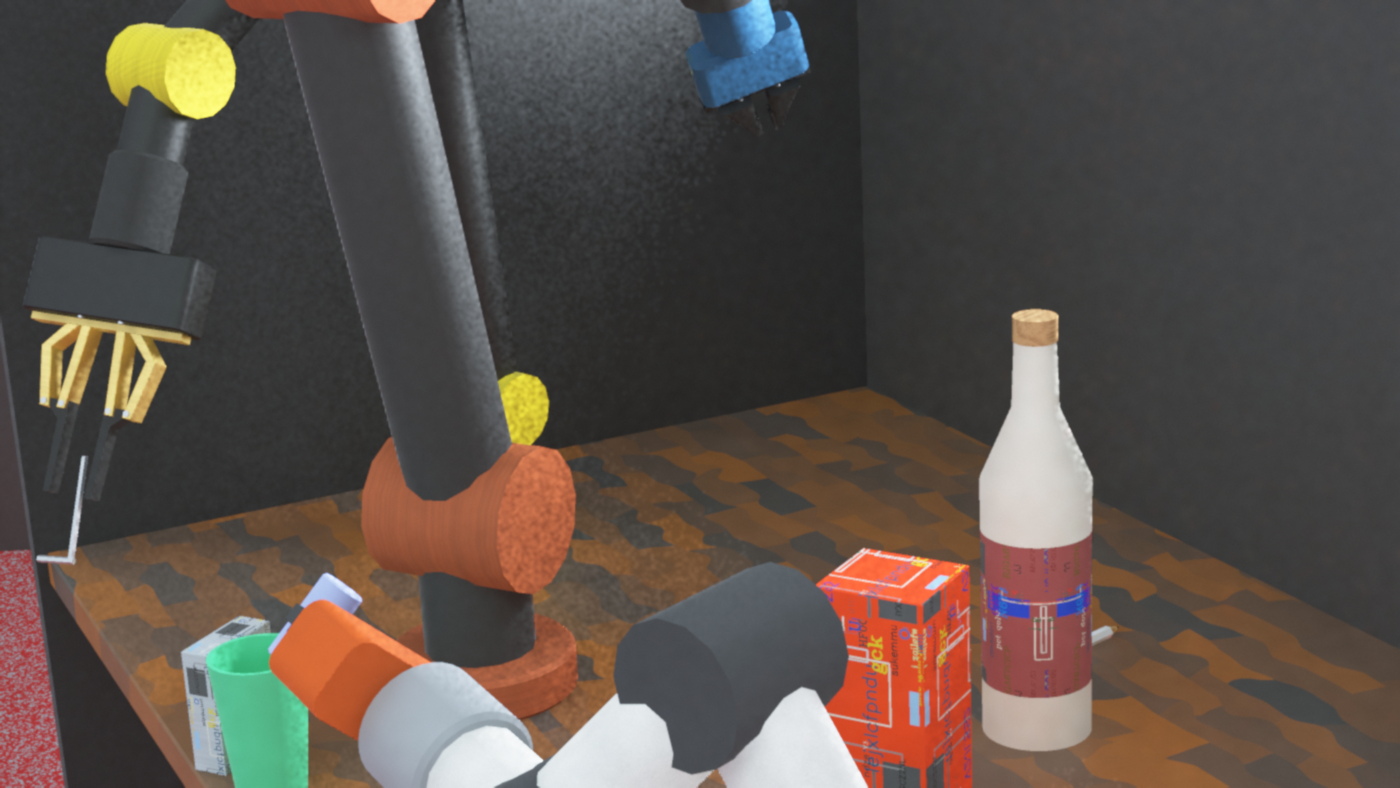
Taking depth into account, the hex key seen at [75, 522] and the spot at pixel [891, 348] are 0.93 m apart.
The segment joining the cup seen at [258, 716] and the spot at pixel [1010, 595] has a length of 0.51 m.
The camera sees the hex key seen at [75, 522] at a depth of 1.72 m.
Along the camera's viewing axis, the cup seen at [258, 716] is 1.58 m out.
